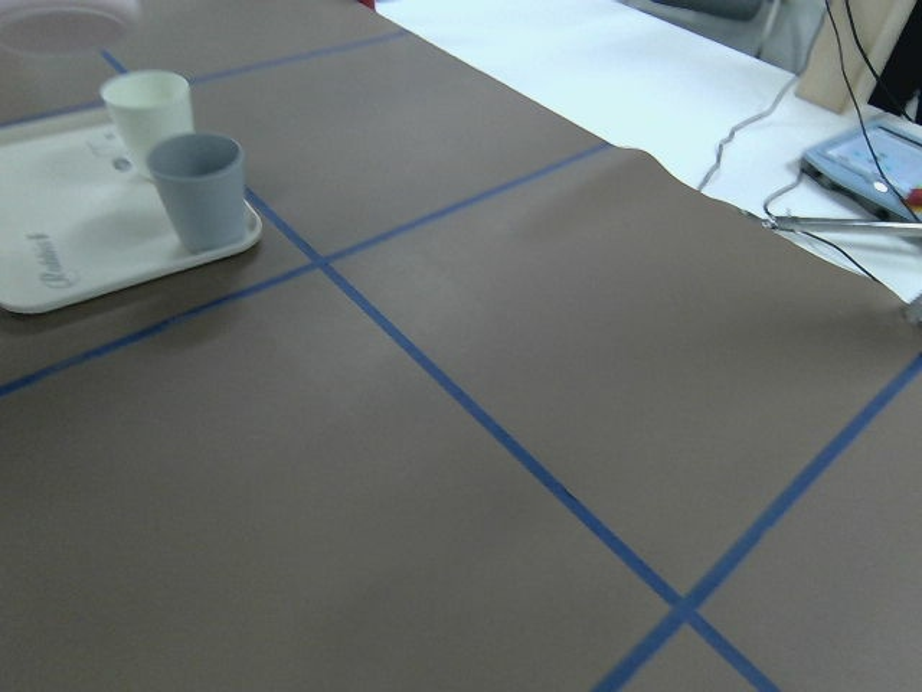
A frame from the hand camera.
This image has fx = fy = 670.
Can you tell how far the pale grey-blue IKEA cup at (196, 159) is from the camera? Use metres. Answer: 0.579 m
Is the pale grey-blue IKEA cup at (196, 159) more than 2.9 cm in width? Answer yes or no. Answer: yes
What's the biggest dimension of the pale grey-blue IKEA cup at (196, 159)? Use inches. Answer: 3.8 in
